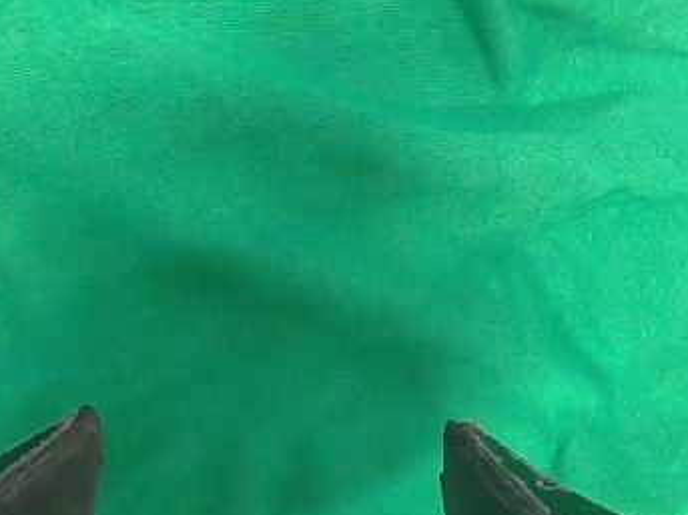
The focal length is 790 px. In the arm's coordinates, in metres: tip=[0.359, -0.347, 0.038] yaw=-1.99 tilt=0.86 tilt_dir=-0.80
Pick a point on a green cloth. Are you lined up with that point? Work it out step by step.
Green cloth: pixel (291, 165)
Spot straight below the gripper: (241, 419)
Gap right in the picture: about 0.009 m
Gap up in the picture: about 0.052 m
Picture right, in the arm's axes = (cos(yaw), sin(yaw)) = (cos(-1.99), sin(-1.99)) = (-0.407, -0.913)
Picture up, in the arm's axes = (-sin(yaw), cos(yaw)) = (0.913, -0.407)
Move = gap right * picture right + gap up * picture up = 0.009 * (-0.407, -0.913) + 0.052 * (0.913, -0.407) = (0.044, -0.029) m
New position = tip + move = (0.359, -0.347) + (0.044, -0.029) = (0.403, -0.376) m
Length of the move = sqrt(0.044^2 + (-0.029)^2) = 0.053 m
Lined up (within 0.02 m)? 0.053 >= 0.02, so no
